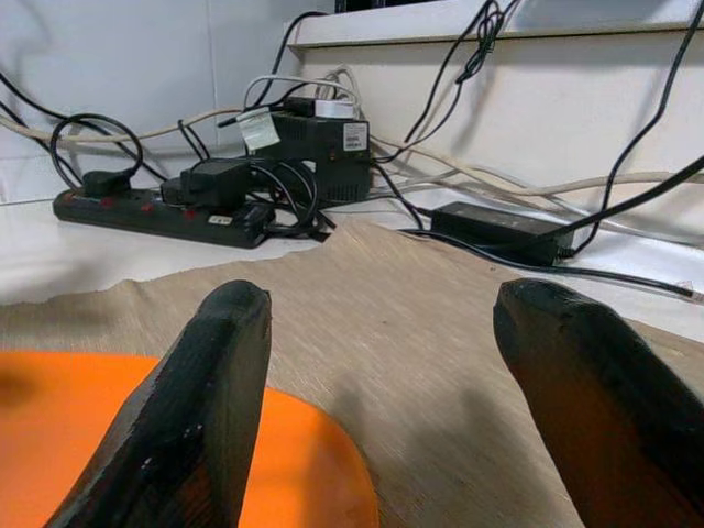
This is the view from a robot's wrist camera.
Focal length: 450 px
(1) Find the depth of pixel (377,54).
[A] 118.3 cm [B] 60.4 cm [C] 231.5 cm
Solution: B
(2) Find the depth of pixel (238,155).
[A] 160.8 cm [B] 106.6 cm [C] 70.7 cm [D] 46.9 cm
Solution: C
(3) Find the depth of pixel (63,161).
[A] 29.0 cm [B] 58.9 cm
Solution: B
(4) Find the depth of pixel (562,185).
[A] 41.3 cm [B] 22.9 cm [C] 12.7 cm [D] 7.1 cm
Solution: A
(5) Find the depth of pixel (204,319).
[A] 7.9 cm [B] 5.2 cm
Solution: A
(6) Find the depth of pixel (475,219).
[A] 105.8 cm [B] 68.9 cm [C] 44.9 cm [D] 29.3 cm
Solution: C
